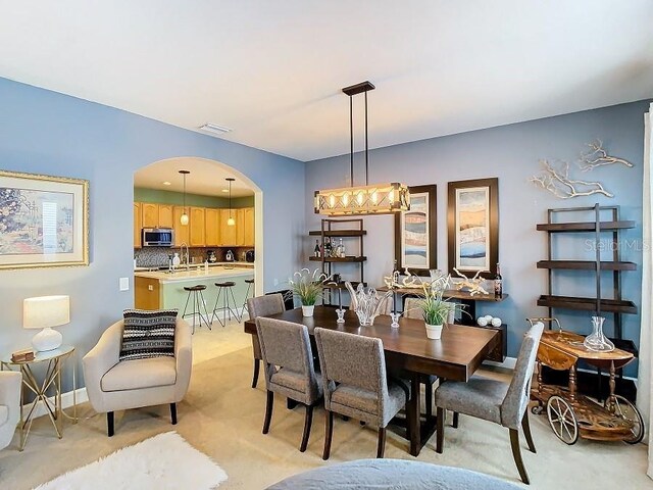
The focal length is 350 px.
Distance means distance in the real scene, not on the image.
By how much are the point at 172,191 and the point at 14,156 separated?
5.52 metres

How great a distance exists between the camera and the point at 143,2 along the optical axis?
1.93 m

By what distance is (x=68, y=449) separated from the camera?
2525mm

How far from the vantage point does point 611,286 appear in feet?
11.5

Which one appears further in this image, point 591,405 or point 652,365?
point 591,405

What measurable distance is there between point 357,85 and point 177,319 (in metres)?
2.71

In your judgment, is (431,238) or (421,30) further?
(431,238)

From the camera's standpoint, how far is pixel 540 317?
12.7 feet

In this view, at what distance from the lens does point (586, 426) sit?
255 centimetres

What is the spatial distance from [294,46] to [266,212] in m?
3.02

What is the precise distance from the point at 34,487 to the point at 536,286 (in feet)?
15.1

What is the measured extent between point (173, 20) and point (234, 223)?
675 cm

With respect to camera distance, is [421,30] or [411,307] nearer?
[421,30]

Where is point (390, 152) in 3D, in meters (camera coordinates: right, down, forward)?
(0.90, -1.30, 4.95)

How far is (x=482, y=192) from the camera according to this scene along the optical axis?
4238mm

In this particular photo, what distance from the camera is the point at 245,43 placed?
2.34 m

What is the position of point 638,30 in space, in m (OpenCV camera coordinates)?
(1.97, -1.35, 2.21)

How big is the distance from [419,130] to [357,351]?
3029mm

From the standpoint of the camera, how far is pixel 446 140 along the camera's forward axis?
14.7 ft

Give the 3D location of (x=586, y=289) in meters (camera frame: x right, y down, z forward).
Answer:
(2.70, 0.46, 3.64)

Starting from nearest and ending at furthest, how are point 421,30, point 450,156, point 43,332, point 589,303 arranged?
point 421,30
point 43,332
point 589,303
point 450,156

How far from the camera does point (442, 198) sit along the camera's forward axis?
4.52 meters

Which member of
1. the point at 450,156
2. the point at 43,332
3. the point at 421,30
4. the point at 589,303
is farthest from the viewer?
the point at 450,156
